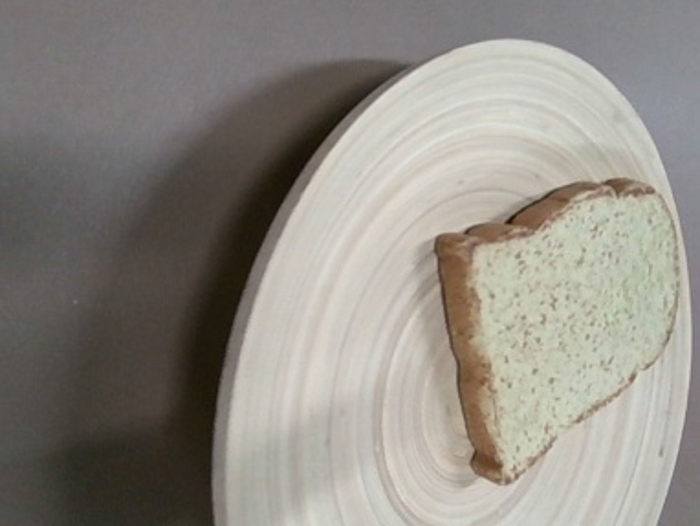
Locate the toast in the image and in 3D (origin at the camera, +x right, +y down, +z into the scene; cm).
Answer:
(565, 323), at (10.0, 2.8, 32.3)

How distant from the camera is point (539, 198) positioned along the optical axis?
0.328 m

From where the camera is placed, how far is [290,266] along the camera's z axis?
0.726 ft

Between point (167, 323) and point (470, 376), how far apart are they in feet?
0.442

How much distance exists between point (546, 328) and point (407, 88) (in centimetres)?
13.3

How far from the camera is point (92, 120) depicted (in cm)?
21.4

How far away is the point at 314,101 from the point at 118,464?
142mm

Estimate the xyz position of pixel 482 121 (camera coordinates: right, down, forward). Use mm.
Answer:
(54, -57, 287)

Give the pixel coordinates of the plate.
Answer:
(354, 415)

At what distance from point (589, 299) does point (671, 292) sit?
0.068m

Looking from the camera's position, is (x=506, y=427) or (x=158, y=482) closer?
(x=158, y=482)

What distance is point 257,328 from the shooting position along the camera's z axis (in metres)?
0.212

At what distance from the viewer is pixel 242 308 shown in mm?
213

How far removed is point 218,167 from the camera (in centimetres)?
24.3

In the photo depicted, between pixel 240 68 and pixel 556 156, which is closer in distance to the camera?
pixel 240 68

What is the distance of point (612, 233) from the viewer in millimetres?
333

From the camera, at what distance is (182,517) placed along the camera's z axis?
238mm

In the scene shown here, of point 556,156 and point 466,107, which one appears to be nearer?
point 466,107

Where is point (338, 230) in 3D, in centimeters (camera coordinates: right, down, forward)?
(-0.4, -1.1, 23.9)
